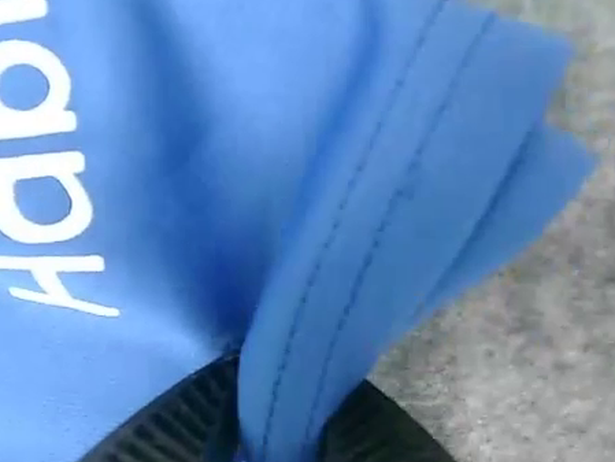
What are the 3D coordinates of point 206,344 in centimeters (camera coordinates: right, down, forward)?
(-1.9, 2.2, 11.6)

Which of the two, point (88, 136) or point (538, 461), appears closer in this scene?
point (88, 136)

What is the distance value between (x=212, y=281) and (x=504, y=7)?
0.215 feet

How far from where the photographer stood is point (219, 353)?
0.118 m

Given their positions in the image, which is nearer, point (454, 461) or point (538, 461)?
point (454, 461)

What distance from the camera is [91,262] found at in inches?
4.32

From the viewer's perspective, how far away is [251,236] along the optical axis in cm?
10.7

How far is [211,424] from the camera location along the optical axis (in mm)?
103

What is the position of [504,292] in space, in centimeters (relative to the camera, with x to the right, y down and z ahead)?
(3.7, 1.1, 11.4)

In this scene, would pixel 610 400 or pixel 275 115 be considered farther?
pixel 610 400

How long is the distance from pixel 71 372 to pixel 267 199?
5.2cm

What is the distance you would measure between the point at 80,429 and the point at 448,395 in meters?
0.074

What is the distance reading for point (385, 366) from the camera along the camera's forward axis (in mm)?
120

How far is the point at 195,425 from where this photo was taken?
0.335 ft

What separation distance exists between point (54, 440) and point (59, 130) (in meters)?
0.063

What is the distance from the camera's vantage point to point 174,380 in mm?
121

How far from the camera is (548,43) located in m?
0.097

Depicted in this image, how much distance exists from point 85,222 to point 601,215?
9.0cm

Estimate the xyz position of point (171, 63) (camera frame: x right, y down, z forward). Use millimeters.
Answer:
(-21, -26, 98)

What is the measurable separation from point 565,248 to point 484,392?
0.033 meters

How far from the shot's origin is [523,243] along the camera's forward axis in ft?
0.357
